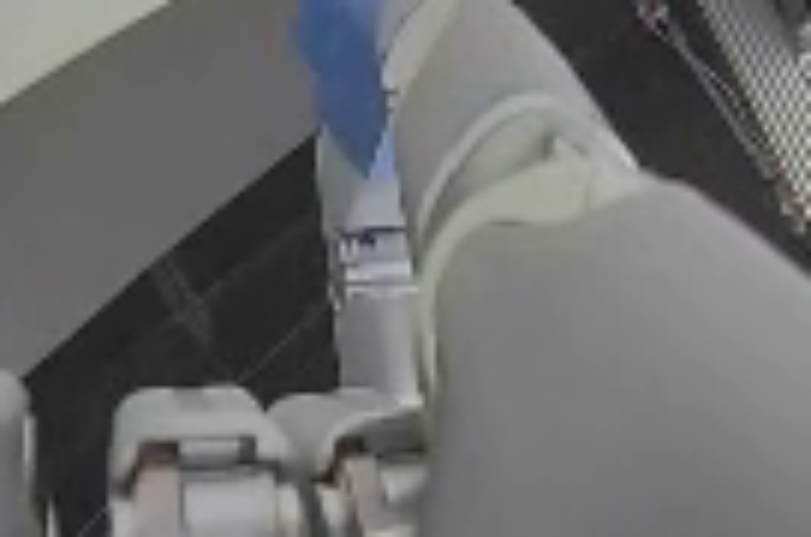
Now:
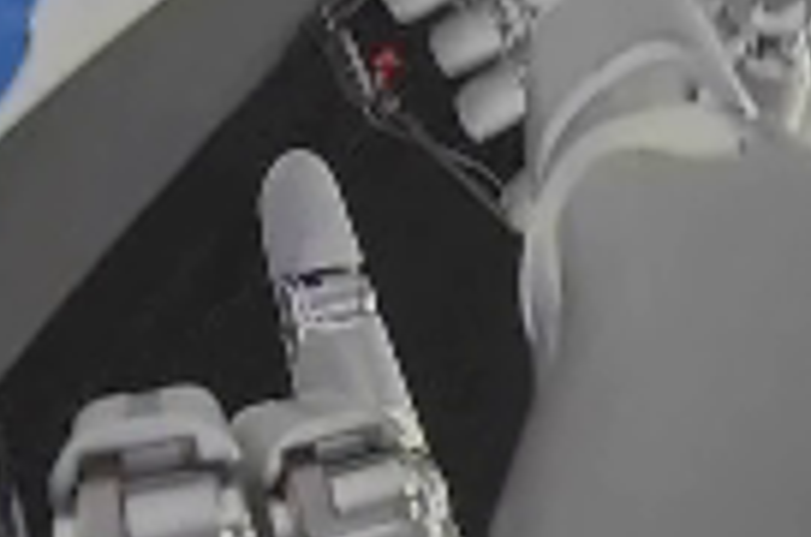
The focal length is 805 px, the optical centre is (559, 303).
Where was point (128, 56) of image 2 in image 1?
out of view
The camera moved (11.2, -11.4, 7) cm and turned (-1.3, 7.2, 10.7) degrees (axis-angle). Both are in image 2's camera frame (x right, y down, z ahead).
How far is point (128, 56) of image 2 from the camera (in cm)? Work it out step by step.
Same point in image 1: out of view, so can't triangulate
Depth: about 32.7 cm
